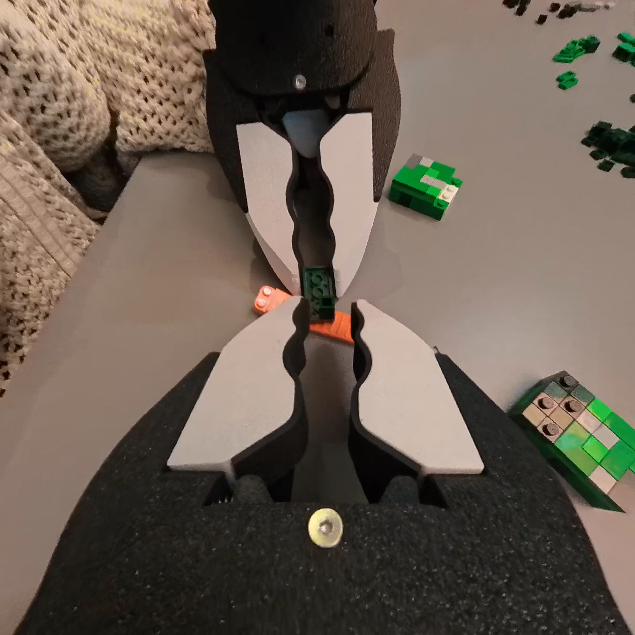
How much farther than the spot at pixel (69, 415) is the flatter green build @ (424, 186) from the camera? Answer in metres.
0.035 m

How much farther than the brick @ (314, 283) is the knitted blanket @ (35, 125) from the camera? Answer in metres.
0.037 m

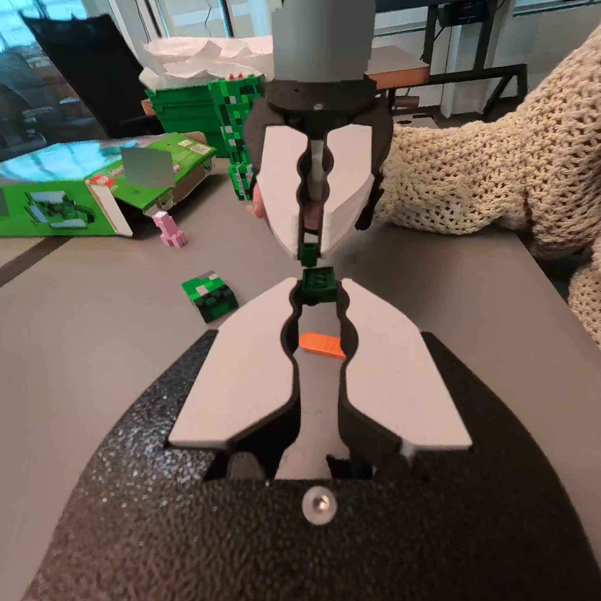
How much farther than the spot at pixel (112, 388) is the spot at pixel (426, 55) from the camera? Answer in metres.
2.026 m

How much farther than the spot at pixel (236, 343) is the spot at pixel (59, 427) from the camera? Answer in metres.
0.112 m

